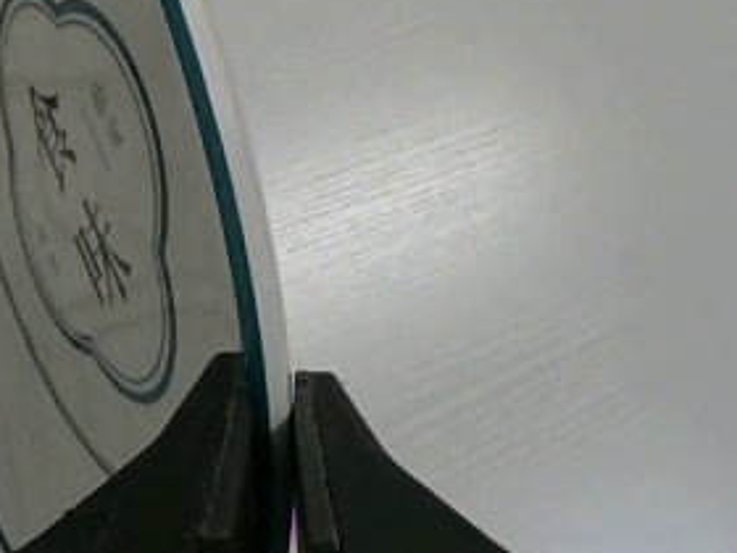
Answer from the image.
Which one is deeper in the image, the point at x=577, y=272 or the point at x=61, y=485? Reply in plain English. As for the point at x=61, y=485 and the point at x=577, y=272, the farther away is the point at x=577, y=272.
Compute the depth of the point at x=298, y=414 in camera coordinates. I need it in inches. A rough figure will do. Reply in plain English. The camera depth at the point at x=298, y=414 is 5 inches.
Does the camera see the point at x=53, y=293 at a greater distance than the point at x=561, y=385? nope
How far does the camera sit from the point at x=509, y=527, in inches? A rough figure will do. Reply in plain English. The point at x=509, y=527 appears at a camera distance of 17 inches.
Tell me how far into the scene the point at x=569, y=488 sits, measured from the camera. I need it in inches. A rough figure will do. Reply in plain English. The camera sees the point at x=569, y=488 at a depth of 17 inches.
